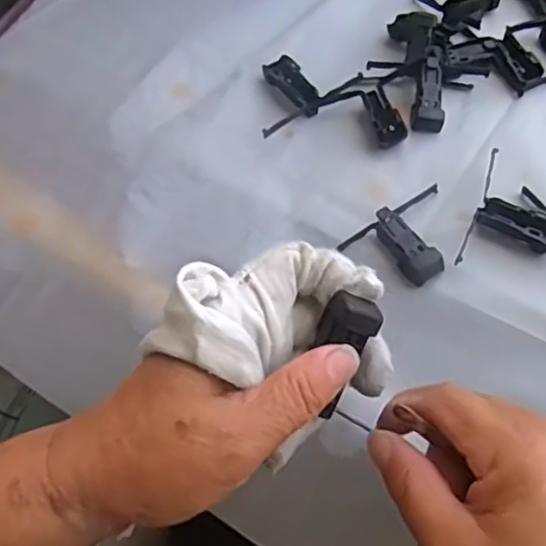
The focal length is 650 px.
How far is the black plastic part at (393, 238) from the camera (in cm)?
37.7
